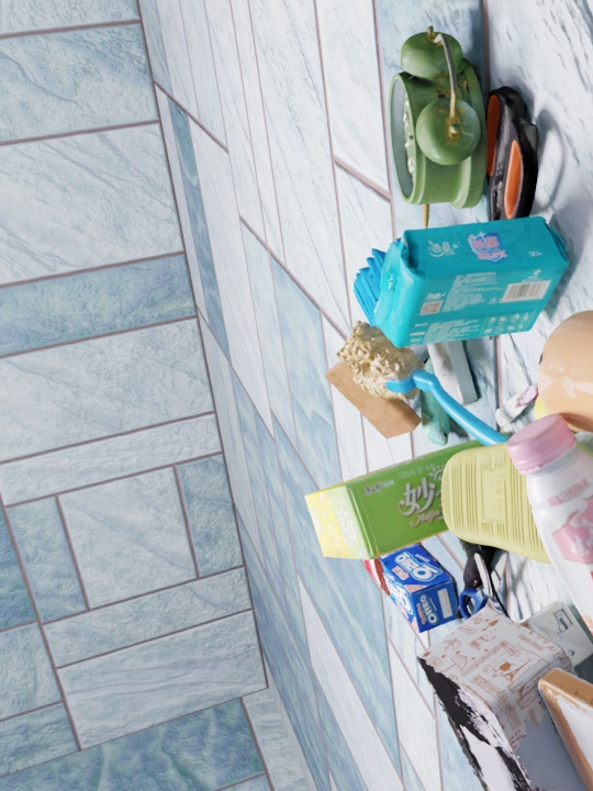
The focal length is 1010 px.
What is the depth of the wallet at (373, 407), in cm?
105.0
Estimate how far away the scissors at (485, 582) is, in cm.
98.6
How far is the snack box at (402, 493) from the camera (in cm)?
95.8
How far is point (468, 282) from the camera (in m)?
0.701
